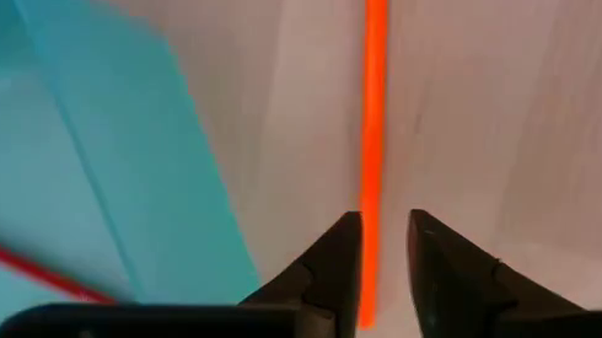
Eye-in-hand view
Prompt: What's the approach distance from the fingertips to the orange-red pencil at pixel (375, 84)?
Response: 5.0 cm

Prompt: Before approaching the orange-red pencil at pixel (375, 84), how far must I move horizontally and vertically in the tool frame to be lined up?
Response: left 0.1 cm; up 3.3 cm

